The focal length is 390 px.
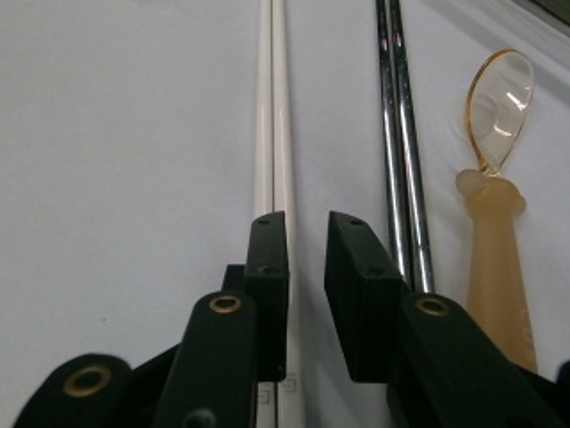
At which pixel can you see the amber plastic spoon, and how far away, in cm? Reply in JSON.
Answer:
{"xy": [496, 168], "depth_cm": 13.7}

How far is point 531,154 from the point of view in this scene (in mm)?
144

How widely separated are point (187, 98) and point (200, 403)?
13.4 cm

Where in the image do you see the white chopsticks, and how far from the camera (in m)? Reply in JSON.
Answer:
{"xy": [273, 107], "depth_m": 0.154}

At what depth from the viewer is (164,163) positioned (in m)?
0.14

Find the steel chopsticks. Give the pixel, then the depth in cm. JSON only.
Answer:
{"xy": [399, 134], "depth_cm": 14.5}

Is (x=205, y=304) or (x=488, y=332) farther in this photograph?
(x=488, y=332)

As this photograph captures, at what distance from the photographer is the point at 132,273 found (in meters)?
0.12

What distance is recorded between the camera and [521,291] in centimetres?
11.3

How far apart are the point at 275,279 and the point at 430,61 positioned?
0.13m

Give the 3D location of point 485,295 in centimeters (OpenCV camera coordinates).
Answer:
(5.6, 2.3, 11.1)

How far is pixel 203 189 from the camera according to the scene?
13.8cm

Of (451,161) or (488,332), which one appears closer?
(488,332)

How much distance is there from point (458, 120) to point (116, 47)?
148 millimetres

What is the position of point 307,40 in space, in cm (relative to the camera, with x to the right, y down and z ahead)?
(1.0, -7.6, 16.9)

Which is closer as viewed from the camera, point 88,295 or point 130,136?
point 88,295

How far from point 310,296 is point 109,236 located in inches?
2.93

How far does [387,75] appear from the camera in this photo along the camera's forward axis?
15.8 cm

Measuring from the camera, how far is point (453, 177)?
138mm

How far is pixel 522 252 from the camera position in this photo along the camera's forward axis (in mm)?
127
